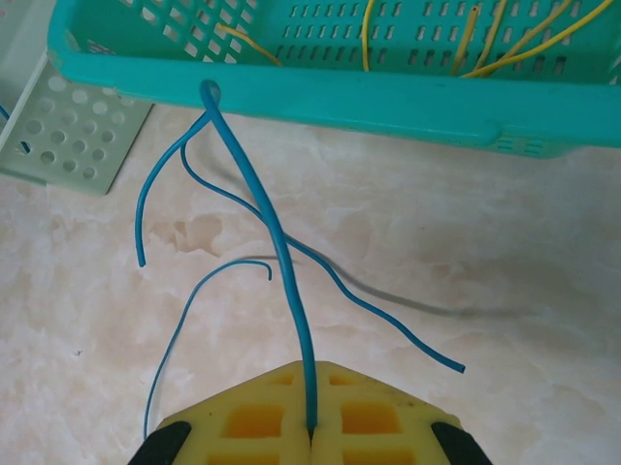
1. How far away from the viewer does the teal basket at pixel (341, 97) sit (centimetres)? Answer in JSON.
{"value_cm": 10.7}
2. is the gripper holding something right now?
Yes, a blue wire is pinched between its jaws.
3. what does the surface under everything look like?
pale beige with a marbled pattern
4. What distance separates pixel (287, 165) from the camera (centimetres)? Answer in JSON.
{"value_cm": 23.4}
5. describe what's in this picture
A yellow gripper holds a blue wire beside a teal plastic basket containing yellow wires, with more blue wires over a light marbled surface.
